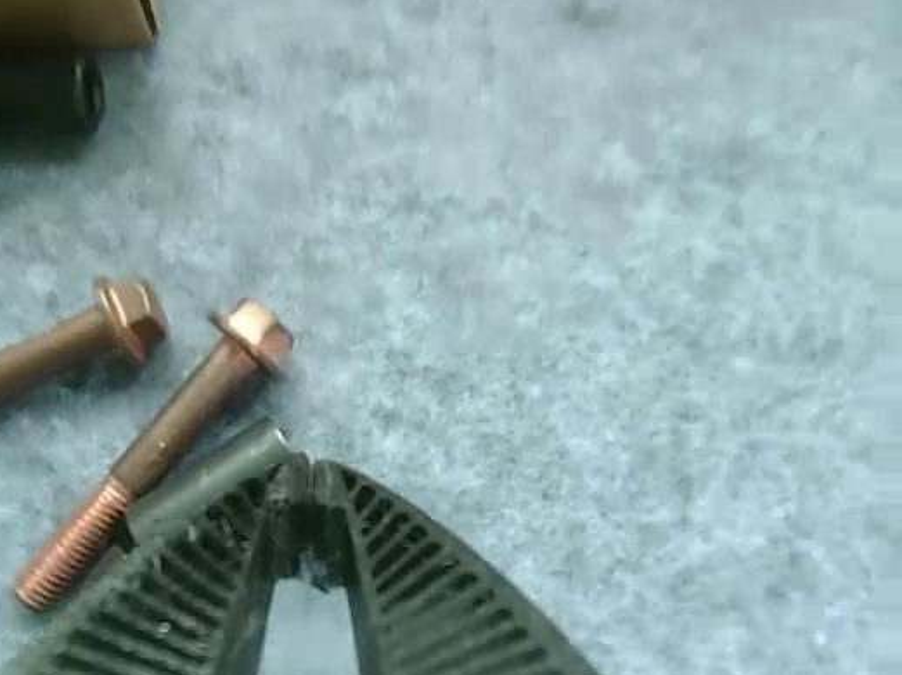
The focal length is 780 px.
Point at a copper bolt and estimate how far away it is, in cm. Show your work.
Pixel: (253, 343)
Endpoints: (19, 577), (273, 315)
Size in pixels = sqrt((273 - 19)**2 + (577 - 315)**2) = 365 px
True size ~ 7.2 cm
Depth = focal length * true size / size in pixels = 780 * 7.2 / 365 = 15.4 cm
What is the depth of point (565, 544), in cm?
16.5
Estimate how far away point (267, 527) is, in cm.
11.0
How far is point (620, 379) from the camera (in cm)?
17.4
